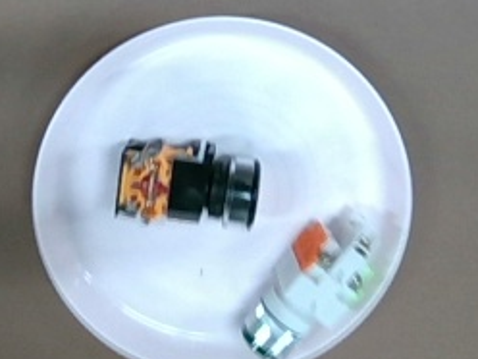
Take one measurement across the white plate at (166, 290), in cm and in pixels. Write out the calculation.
Real size ≈ 18.6 cm
Edges: (33, 198), (411, 198)
Size in pixels = 411 - 33 = 378 px
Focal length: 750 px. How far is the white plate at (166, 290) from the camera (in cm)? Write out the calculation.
Depth = focal length · real size / size in pixels = 750 · 18.6 / 378 = 36.9 cm
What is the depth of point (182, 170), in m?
0.348
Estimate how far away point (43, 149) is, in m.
0.363
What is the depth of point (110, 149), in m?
0.376
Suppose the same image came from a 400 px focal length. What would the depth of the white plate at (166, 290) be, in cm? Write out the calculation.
Depth = focal length · real size / size in pixels = 400 · 18.6 / 378 = 19.7 cm
